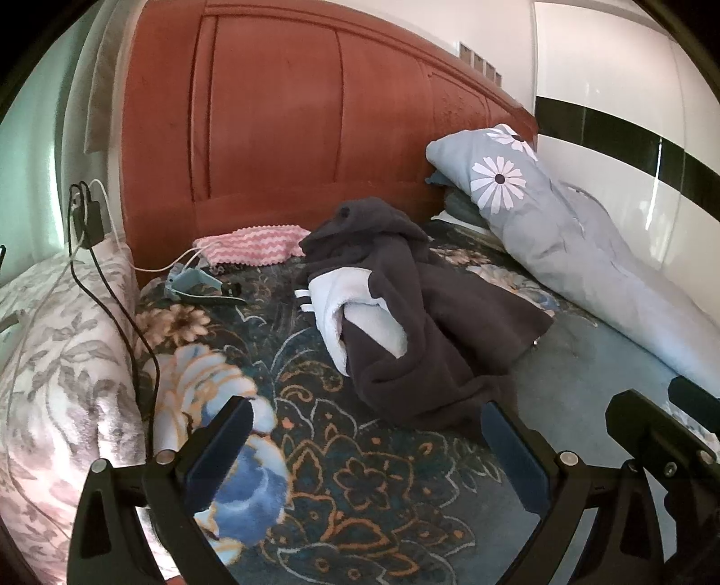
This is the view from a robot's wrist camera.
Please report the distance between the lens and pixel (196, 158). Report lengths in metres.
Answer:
0.338
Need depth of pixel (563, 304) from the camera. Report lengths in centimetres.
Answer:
44.4
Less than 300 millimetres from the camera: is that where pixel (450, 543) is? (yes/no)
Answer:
yes
